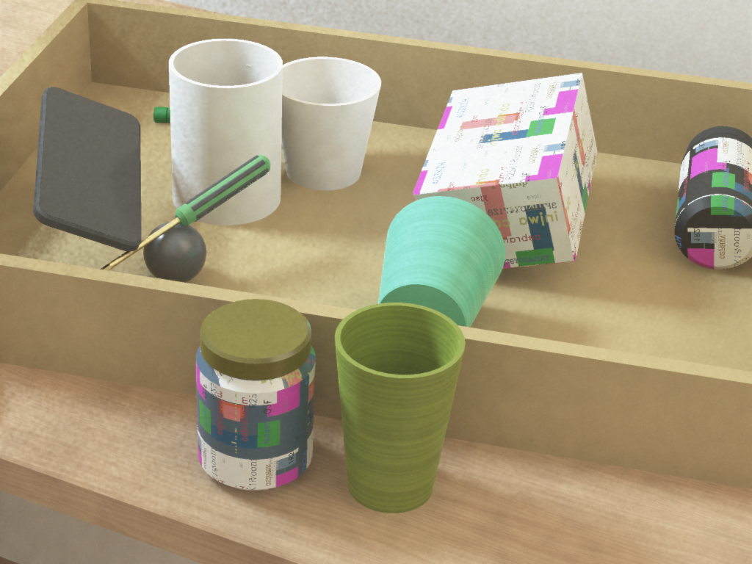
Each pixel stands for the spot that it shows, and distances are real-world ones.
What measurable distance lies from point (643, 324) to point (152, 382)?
1.092 feet

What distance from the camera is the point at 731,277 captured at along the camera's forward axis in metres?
1.121

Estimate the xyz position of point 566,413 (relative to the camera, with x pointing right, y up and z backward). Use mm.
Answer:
(113, -77, -932)

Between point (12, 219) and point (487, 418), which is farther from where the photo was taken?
point (12, 219)

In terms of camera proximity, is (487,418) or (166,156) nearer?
(487,418)

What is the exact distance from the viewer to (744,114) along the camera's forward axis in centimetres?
122.6

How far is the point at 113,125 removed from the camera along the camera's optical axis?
1122 millimetres

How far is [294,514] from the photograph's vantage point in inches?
35.28

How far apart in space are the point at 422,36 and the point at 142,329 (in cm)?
60.6

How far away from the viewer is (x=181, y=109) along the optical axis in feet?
3.651

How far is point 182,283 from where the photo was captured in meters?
0.954

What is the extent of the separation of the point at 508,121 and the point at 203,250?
0.792 feet

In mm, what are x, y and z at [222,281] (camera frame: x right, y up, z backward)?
(-106, 0, -1087)

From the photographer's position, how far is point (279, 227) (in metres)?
1.151

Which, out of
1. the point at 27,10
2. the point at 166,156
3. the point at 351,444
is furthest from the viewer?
the point at 27,10

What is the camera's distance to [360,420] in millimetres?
864

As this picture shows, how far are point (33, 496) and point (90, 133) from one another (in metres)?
0.285

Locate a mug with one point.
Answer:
[225, 123]
